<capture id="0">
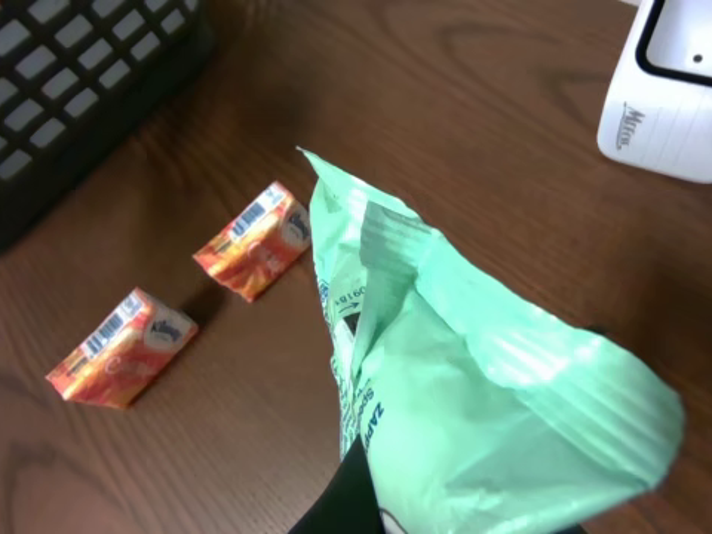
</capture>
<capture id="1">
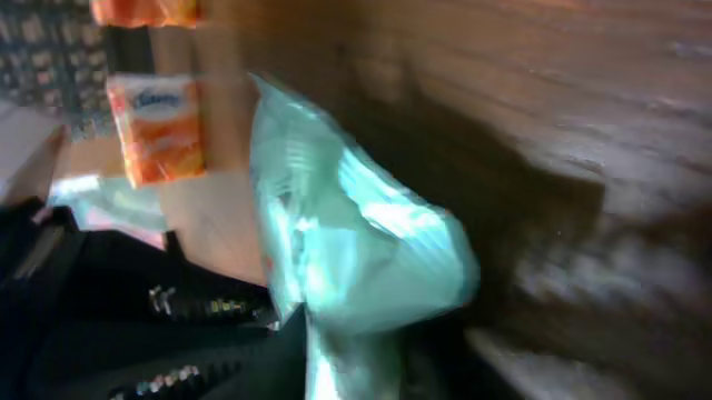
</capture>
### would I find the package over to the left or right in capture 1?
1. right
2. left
2

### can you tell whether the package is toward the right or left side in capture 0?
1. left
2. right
1

